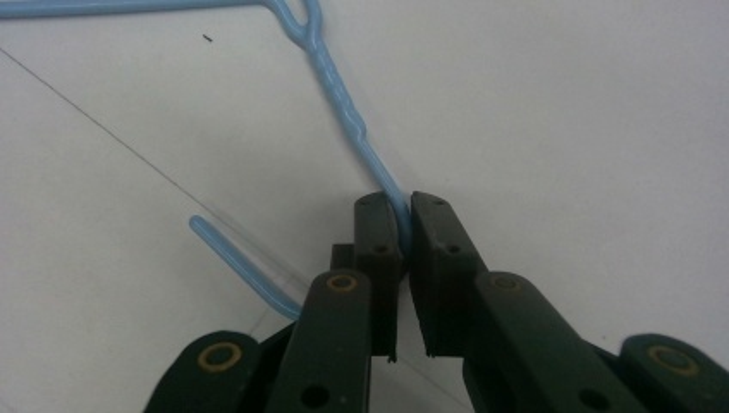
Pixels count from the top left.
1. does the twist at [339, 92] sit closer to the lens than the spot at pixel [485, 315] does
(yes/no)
no
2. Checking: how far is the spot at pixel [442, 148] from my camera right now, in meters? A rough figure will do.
The spot at pixel [442, 148] sits about 0.11 meters away.
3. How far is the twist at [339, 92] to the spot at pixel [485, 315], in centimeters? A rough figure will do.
Estimated: 8 centimeters.
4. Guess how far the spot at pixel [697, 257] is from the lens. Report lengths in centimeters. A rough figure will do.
Looks like 10 centimeters.
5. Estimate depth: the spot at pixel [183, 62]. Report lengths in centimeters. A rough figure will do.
About 12 centimeters from the camera.
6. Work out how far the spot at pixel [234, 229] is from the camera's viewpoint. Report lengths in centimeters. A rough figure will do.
Roughly 12 centimeters.
